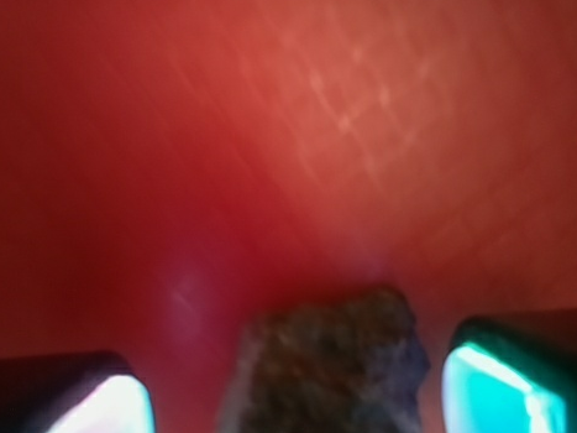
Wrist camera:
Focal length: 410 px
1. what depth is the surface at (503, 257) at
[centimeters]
~7.7 cm
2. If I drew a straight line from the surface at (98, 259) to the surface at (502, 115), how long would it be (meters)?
~0.077 m
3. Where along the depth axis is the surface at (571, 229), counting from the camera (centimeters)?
~7.7 cm
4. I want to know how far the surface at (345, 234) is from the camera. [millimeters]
~74 mm
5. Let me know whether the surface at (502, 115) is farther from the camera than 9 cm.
Nope
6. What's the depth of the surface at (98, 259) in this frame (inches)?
~2.9 in
